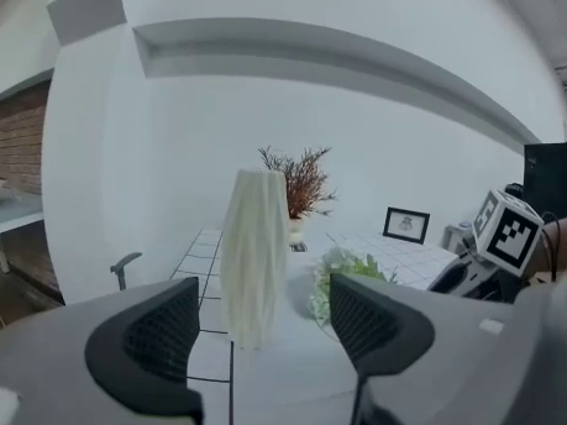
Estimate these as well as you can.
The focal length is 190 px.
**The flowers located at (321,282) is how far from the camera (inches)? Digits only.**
10.2

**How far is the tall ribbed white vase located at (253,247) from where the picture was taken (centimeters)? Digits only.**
15.9

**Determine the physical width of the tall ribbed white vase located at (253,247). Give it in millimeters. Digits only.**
63

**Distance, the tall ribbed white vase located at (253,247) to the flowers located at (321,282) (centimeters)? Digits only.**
16.3

